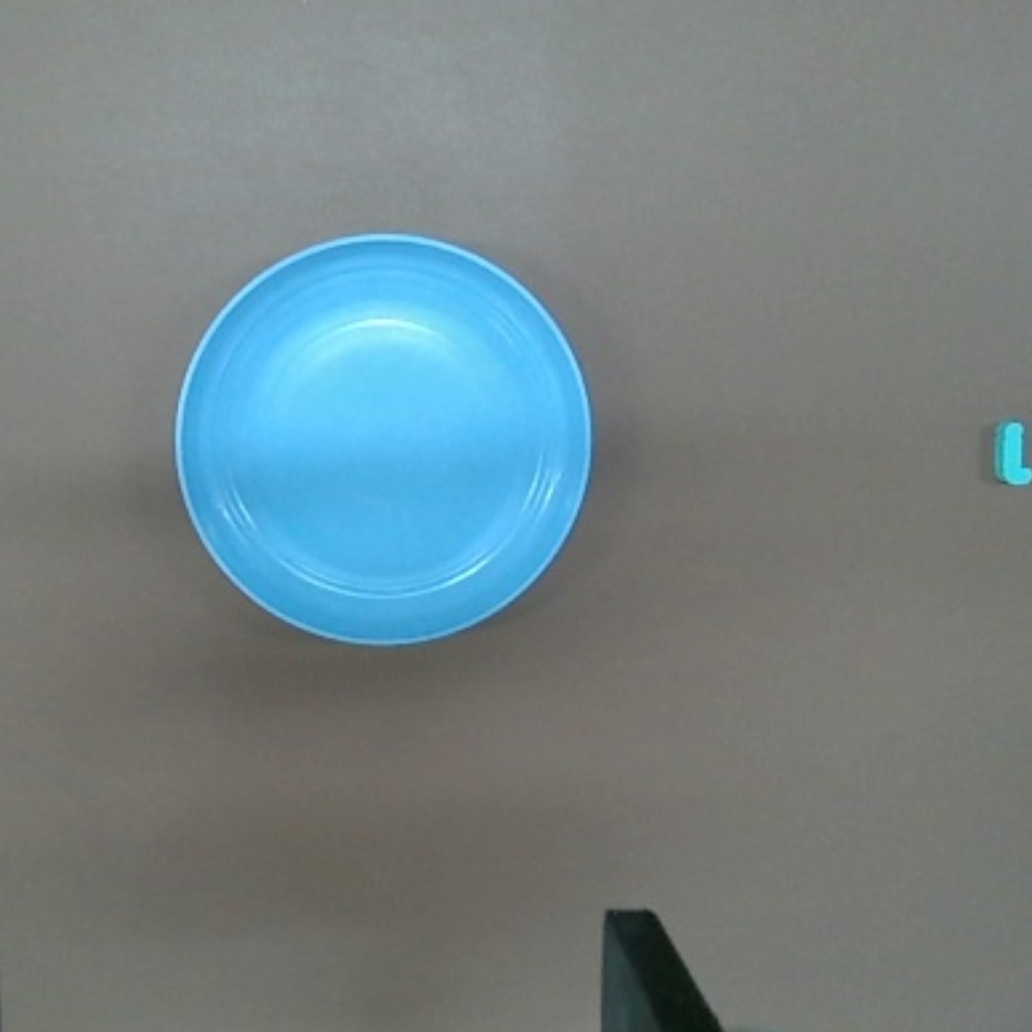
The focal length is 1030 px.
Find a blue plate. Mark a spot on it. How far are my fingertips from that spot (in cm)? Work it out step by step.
Where the fingertips would meet: pixel (302, 933), depth ≈ 16.4 cm
Blue plate: pixel (387, 410), depth ≈ 50.2 cm
Ahead = object depth − fingertip depth = 50.2 − 16.4 = 33.8 cm
Right of the fingertips ≈ 2.0 cm
Down from the fingertips ≈ -12.7 cm
Straight-line distance = √(ahead² + right² + down²) = √(33.8² + 2.0² + (-12.7)²) = 36.2 cm
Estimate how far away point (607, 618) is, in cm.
53.6
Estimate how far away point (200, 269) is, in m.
0.49
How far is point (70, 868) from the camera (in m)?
0.57
